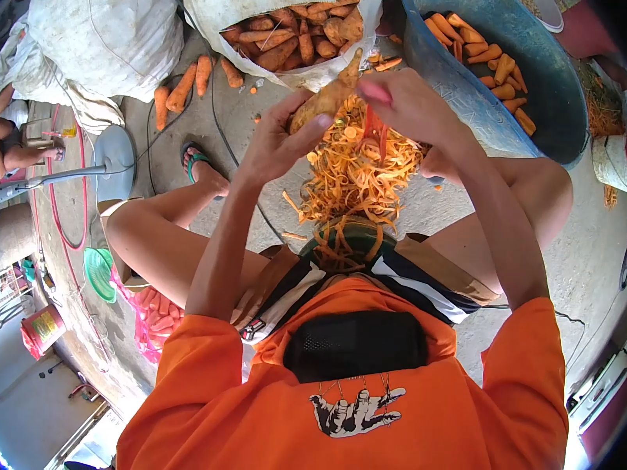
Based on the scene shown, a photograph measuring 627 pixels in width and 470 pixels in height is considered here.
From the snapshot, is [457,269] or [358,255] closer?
[457,269]

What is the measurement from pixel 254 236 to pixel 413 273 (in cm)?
59.9

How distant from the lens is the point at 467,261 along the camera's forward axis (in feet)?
1.057

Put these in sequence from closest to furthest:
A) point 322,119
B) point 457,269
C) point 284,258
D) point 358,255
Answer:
point 322,119 → point 457,269 → point 284,258 → point 358,255

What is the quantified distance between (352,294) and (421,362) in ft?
0.507

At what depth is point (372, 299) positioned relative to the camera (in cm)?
34.7

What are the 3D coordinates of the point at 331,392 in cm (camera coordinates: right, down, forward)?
(2.1, 16.1, 21.0)

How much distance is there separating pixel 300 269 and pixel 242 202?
20.6 cm

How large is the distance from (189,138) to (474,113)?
0.963m

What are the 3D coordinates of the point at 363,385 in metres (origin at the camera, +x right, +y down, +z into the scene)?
(0.055, 0.157, 0.216)

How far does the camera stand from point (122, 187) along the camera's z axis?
2.762 feet

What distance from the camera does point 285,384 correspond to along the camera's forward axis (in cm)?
23.3

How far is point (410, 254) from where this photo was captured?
1.288ft

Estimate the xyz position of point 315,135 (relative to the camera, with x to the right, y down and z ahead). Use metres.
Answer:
(0.003, -0.114, 0.263)

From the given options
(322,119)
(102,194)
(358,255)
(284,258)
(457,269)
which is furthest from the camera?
(102,194)

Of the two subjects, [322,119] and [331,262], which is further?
[331,262]

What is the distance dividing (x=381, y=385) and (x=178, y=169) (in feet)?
3.072

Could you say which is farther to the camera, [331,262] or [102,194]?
[102,194]

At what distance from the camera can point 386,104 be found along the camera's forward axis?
256 mm

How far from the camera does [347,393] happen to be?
0.206m

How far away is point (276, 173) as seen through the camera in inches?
11.22

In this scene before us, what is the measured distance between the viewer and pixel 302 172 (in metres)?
0.763

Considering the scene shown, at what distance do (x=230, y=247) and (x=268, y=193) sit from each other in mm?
517
